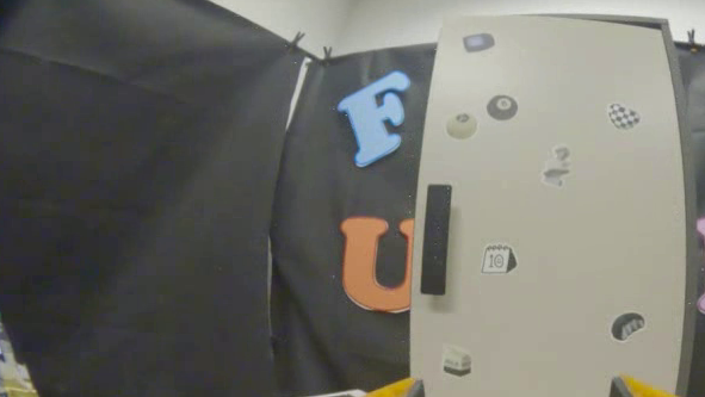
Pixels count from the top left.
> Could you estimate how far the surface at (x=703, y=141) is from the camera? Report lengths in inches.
31.3 in.
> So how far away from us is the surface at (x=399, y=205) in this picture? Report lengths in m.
1.200 m.
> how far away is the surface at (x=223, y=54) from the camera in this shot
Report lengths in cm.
121.2 cm.
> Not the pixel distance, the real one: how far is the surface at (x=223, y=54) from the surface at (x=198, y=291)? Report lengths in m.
0.845 m.
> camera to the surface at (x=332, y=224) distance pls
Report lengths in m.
1.288 m.
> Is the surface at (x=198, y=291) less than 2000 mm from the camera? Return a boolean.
True
